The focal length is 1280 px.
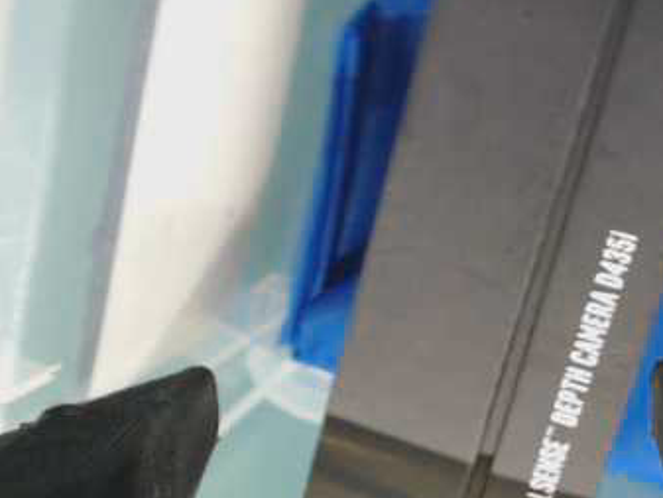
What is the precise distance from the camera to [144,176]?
23.5cm

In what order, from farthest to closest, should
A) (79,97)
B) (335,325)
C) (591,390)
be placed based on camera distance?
1. (335,325)
2. (591,390)
3. (79,97)

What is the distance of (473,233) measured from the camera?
0.229 metres

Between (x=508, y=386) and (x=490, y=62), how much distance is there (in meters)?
0.059

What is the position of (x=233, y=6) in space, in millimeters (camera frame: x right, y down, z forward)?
(-18, -45, 244)

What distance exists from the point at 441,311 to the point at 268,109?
0.216 ft

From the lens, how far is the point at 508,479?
0.776ft

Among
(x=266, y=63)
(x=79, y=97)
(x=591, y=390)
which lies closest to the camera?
(x=79, y=97)

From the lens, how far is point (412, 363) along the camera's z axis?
238 millimetres

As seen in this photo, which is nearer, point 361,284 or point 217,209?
point 361,284

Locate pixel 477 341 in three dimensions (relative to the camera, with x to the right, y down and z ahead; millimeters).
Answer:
(27, 17, 233)

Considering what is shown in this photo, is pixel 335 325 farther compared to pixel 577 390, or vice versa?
pixel 335 325

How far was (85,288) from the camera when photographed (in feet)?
0.746

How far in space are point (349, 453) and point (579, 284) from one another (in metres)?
0.056

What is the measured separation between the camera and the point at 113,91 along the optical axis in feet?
0.704

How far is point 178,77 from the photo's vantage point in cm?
23.4

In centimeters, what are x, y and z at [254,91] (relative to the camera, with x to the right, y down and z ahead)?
(-1.5, -3.2, 26.4)

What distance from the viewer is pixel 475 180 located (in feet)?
0.745

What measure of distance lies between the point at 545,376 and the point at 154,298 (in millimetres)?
79

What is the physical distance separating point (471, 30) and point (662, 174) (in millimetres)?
41

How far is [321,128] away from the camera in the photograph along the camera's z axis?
0.305m

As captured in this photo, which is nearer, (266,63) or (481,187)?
(481,187)

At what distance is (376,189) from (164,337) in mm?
78
